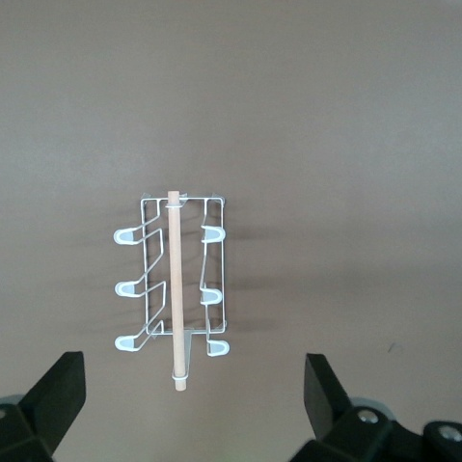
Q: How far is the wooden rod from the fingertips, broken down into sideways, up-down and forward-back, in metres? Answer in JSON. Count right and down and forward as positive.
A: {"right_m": -0.04, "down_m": -0.08, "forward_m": 0.28}
